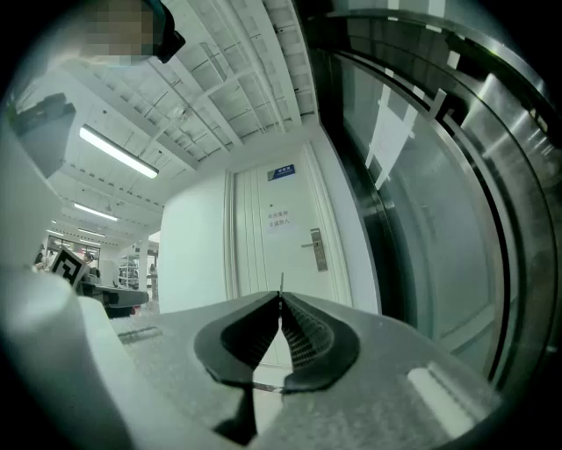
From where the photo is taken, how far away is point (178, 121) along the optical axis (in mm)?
1207

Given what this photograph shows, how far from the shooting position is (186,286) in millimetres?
1270

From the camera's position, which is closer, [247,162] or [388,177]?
[388,177]

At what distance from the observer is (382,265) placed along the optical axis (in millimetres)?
687

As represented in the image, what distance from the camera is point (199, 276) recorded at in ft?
4.053

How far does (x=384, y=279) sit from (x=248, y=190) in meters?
1.375

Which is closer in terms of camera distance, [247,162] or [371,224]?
[371,224]

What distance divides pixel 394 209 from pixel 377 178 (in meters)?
0.232

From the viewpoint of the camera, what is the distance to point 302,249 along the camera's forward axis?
100.1cm

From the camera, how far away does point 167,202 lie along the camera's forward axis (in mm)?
1967

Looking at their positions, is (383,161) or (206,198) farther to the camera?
(206,198)

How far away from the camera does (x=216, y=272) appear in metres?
1.173

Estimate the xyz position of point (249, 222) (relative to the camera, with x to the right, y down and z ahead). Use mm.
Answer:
(-296, -8, 1238)

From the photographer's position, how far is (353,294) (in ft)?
2.475

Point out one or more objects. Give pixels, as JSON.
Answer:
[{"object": "key", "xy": [282, 282]}]

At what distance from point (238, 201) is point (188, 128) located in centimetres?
130.9

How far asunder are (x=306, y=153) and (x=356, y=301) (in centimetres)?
129.5

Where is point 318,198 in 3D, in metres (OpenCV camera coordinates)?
(0.296, -0.203, 1.027)
